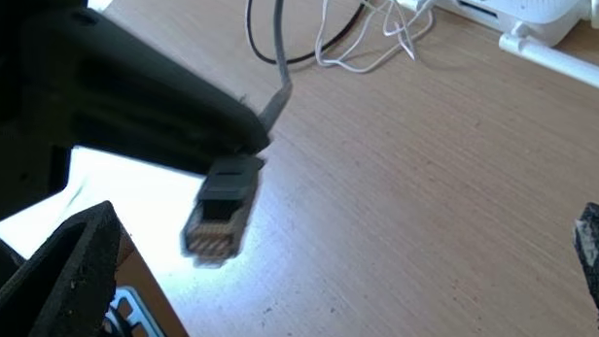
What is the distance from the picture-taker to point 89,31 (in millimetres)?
179

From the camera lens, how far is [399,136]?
1.994 ft

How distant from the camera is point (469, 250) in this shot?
495 millimetres

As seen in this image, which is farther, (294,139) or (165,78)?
(294,139)

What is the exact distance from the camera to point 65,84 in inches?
7.19

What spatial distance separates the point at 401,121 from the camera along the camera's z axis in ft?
2.022

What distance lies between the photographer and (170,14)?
1044mm

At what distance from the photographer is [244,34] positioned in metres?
0.879

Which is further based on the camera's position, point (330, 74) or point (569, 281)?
point (330, 74)

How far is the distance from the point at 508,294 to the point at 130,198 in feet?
1.691

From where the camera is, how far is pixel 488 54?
60.1cm

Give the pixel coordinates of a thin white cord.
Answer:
[375,25]

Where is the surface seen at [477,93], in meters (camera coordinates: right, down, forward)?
(0.161, -0.066, 0.583)

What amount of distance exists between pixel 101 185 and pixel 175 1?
350mm

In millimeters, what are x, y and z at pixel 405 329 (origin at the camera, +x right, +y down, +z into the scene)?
(84, 127, 486)

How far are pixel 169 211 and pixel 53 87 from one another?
0.576 metres

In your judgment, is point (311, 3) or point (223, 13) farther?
point (223, 13)

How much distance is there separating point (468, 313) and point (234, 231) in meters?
0.367
